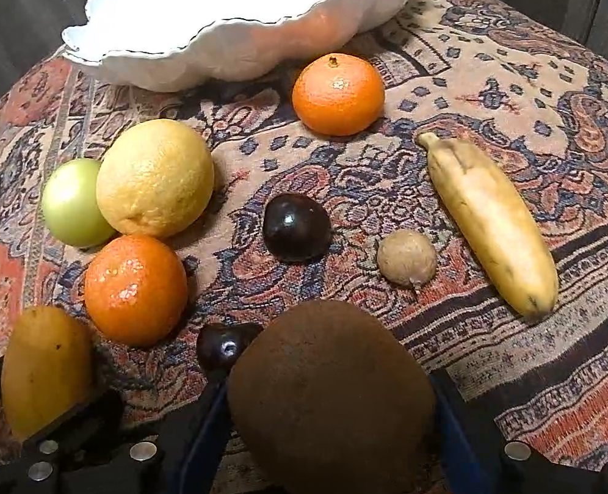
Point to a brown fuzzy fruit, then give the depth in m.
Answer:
[331,407], 0.083 m

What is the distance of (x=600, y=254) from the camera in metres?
0.135

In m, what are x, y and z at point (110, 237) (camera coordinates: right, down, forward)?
(-0.105, -0.007, 0.185)

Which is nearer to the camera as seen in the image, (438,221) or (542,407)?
(542,407)

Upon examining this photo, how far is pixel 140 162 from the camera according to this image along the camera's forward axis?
143 mm

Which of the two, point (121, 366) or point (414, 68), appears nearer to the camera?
point (121, 366)

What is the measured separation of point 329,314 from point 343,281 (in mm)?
55

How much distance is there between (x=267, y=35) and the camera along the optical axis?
16.9 cm

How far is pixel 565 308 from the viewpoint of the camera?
128 millimetres

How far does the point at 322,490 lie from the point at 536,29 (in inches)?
13.40

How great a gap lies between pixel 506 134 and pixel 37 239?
0.947 ft

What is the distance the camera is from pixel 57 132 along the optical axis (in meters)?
0.258

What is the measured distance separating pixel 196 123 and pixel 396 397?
19.4cm

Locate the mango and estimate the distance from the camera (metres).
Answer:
(47, 374), 0.121 metres

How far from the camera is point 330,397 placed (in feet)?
0.277

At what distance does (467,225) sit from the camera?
0.140 meters

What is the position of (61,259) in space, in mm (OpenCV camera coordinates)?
(-143, 4, 189)

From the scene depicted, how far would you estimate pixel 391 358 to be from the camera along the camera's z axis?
0.299 feet

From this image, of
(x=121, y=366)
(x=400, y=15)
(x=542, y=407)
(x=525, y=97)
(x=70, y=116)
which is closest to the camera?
(x=542, y=407)
